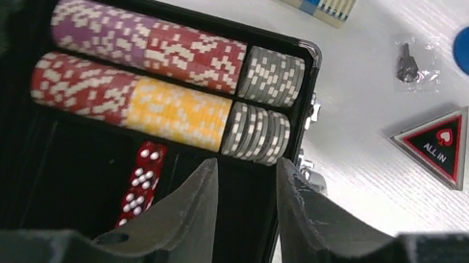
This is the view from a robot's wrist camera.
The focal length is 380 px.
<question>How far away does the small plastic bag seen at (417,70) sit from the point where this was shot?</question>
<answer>319 mm</answer>
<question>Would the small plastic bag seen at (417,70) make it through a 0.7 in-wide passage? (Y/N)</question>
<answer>N</answer>
